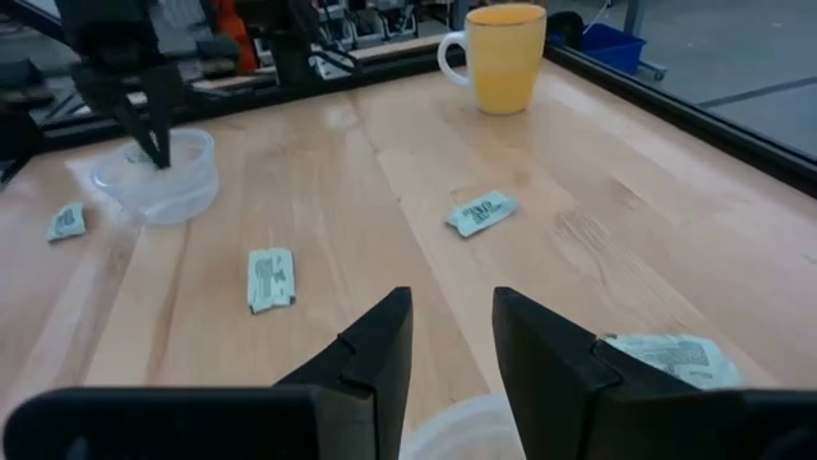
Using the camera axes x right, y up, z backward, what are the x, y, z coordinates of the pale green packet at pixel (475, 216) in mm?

(52, 13, -332)

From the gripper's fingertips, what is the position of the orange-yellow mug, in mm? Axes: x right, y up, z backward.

(81, 212, -306)

